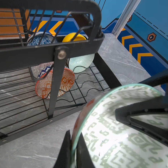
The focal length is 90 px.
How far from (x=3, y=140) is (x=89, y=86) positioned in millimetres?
294

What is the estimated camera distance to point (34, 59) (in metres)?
0.073

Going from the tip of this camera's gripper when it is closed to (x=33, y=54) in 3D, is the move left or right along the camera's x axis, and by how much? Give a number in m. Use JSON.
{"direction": "left", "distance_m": 0.028}

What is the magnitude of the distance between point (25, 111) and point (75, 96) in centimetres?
16.3

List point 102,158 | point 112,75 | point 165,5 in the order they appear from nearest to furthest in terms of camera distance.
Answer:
point 102,158 → point 112,75 → point 165,5

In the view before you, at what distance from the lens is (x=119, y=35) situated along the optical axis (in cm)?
73.4

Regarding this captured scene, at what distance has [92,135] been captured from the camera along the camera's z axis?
4.77 inches

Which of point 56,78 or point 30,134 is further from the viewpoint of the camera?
point 30,134

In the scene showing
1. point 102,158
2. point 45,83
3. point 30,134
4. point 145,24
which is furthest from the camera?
point 145,24

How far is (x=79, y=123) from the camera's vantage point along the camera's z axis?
7.9 centimetres

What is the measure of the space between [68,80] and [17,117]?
0.574 feet

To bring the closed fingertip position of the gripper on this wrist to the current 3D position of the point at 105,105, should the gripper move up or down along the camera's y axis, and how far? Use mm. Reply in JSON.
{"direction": "up", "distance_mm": 24}

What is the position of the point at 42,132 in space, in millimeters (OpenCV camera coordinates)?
(-116, 125, 250)

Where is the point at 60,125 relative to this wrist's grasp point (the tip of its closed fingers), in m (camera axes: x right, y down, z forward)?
(-0.060, 0.066, 0.182)

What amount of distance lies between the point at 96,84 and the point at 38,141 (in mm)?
273

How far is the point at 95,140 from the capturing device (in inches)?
4.89

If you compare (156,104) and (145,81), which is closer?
(156,104)

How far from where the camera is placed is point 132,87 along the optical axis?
0.346 feet

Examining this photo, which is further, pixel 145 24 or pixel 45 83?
pixel 145 24

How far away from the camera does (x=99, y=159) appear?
123 millimetres

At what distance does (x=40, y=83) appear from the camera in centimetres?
27.1

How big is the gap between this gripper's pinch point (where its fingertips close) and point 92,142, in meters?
0.039

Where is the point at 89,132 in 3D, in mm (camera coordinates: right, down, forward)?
(6, 55, 118)

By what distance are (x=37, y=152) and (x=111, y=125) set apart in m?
0.208

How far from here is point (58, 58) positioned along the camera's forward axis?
82 mm

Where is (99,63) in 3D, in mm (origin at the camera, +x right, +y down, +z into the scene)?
(61, -78, 397)
